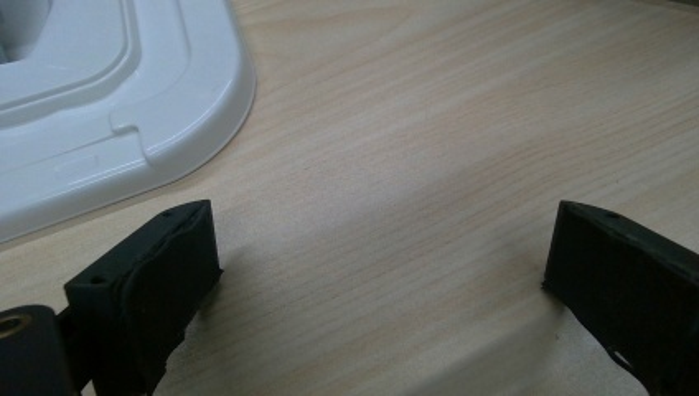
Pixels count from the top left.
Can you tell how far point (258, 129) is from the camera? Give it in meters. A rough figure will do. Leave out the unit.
0.12
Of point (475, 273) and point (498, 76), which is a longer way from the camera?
point (498, 76)
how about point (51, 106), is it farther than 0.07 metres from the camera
Yes
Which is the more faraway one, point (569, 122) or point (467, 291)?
point (569, 122)
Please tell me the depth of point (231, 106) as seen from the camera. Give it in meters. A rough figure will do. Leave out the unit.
0.11
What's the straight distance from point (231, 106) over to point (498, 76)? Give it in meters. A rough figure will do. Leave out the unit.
0.10
